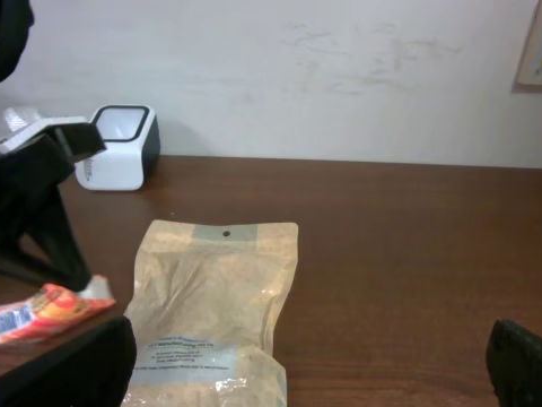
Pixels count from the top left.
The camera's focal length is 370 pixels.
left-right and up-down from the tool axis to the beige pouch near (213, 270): 3 inches to the left, 5 inches down
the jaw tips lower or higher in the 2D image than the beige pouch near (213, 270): lower
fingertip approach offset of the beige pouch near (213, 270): 8 inches
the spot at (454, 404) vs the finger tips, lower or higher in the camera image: lower
